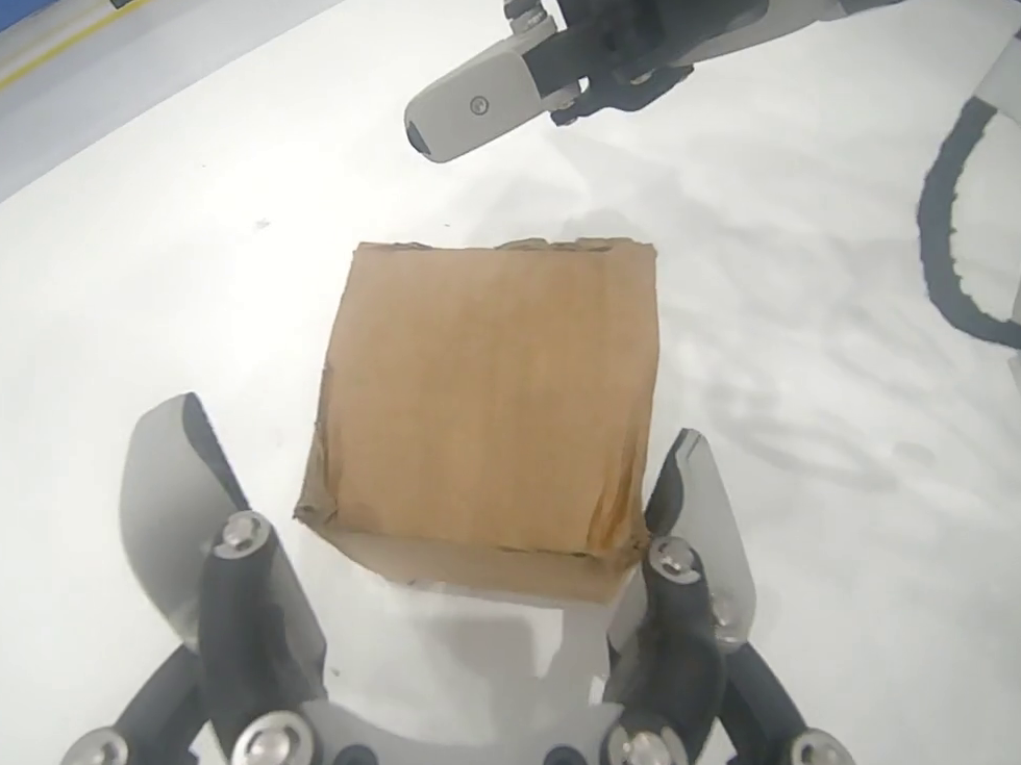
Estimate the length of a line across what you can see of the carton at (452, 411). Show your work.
True size ≈ 7.5 cm
Opposite edges: (317, 403), (649, 424)
Size in the image = √((649 − 317)² + (424 − 403)²) = 333 px
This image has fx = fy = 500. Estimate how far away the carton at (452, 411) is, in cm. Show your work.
Distance = focal length × true size / size in the image = 500 × 7.5 / 333 = 11.3 cm
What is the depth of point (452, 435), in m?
0.110
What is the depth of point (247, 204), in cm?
28.8
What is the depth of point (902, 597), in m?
0.156
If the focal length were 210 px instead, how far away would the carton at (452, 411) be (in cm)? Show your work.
Distance = focal length × true size / size in the image = 210 × 7.5 / 333 = 4.7 cm
